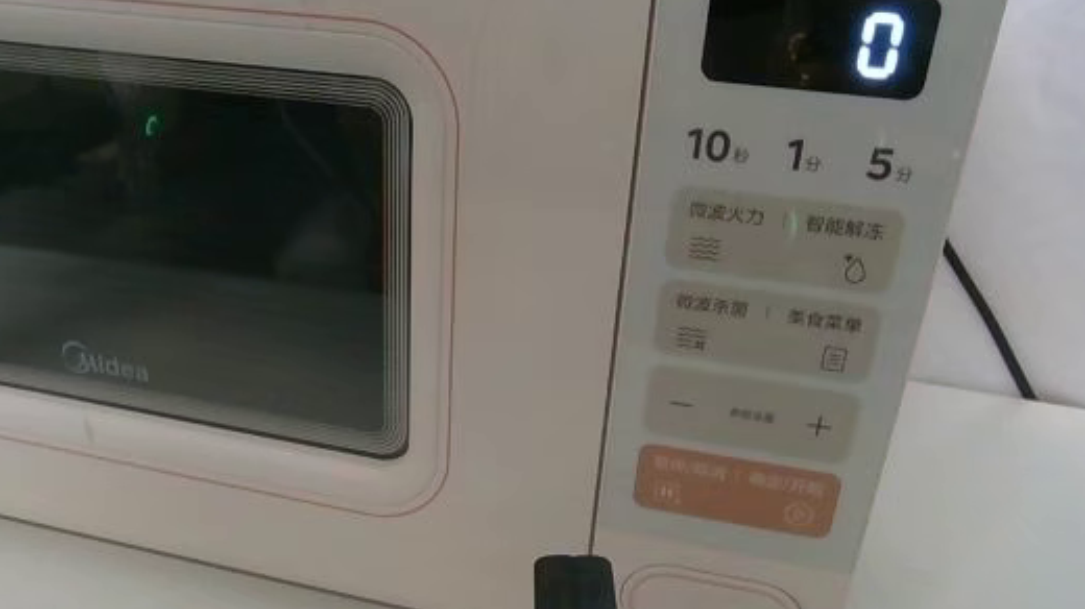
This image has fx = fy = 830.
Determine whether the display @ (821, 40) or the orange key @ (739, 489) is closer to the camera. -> The display.
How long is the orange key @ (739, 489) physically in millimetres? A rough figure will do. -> Roughly 58 millimeters.
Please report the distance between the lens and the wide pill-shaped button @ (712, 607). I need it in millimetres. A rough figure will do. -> Roughly 263 millimeters.
